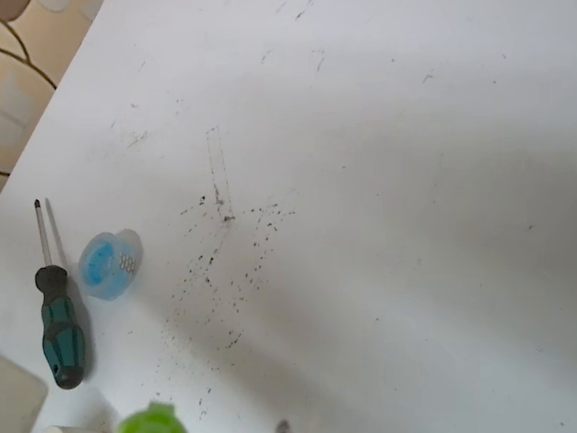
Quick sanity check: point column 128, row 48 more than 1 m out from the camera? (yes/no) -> No.
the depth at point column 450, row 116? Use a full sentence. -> From the viewpoint of this photo, point column 450, row 116 is 0.32 m away.
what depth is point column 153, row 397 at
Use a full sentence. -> The z-distance from the camera to point column 153, row 397 is 0.35 m.
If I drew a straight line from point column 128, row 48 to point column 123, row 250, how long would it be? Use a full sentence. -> A string stretched from point column 128, row 48 to point column 123, row 250 would measure 0.24 m.
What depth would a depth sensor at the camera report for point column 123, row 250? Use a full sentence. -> In this image, the depth of point column 123, row 250 is roughly 0.39 m.
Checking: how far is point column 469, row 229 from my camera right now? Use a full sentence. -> Seen from the camera, point column 469, row 229 lies at a depth of 0.29 m.
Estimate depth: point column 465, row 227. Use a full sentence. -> From where the picture was taken, point column 465, row 227 is about 0.29 m away.
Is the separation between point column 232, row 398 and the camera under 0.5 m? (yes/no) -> Yes.
